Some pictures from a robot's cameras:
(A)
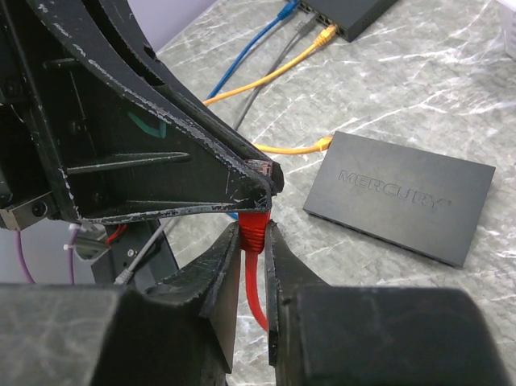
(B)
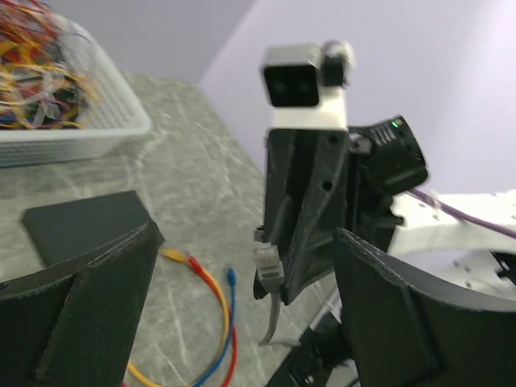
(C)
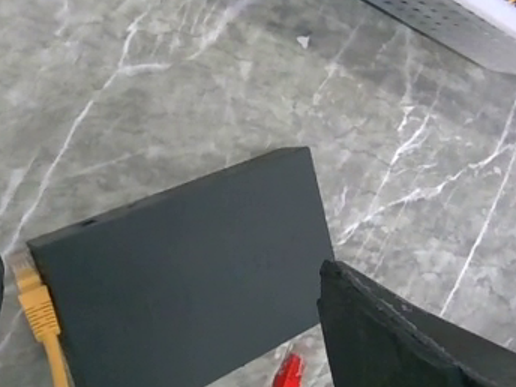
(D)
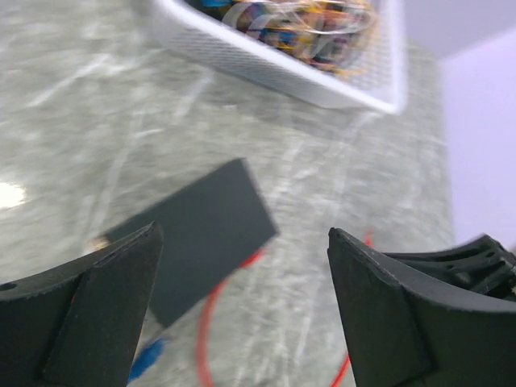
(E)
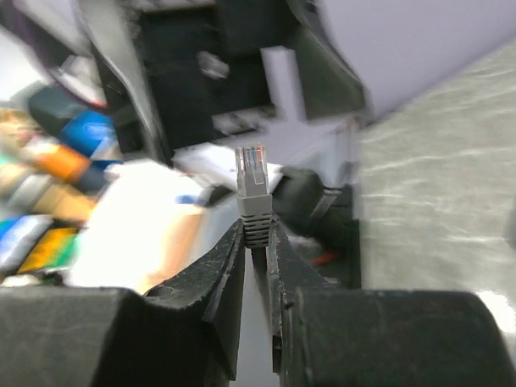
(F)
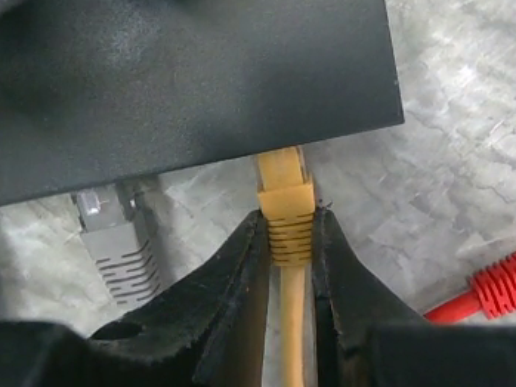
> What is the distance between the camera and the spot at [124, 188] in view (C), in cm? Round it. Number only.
30
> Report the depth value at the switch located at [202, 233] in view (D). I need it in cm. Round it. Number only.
31
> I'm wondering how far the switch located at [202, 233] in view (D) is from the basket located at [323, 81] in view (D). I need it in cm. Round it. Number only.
19
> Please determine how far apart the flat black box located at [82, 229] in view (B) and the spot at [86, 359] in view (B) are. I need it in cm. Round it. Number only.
37
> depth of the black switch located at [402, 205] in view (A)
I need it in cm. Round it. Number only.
31
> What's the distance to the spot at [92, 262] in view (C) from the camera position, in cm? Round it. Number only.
26
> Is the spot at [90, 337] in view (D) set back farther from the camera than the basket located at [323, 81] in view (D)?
no
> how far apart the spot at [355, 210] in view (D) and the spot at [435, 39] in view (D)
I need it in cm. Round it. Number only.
49
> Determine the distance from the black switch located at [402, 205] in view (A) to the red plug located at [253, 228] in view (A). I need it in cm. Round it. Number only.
22
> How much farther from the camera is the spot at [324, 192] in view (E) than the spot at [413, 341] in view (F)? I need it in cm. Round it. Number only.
44
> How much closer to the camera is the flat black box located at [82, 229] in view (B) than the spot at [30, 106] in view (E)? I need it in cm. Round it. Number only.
174
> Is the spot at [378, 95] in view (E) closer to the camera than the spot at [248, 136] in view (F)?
no
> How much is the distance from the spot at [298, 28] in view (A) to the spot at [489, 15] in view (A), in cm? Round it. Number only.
23
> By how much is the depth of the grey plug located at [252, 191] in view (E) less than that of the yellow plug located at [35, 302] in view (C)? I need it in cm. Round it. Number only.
11
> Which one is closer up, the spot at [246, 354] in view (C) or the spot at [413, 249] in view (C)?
spot at [246, 354] in view (C)
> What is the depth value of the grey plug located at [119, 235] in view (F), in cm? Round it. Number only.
14
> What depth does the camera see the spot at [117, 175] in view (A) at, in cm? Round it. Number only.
14
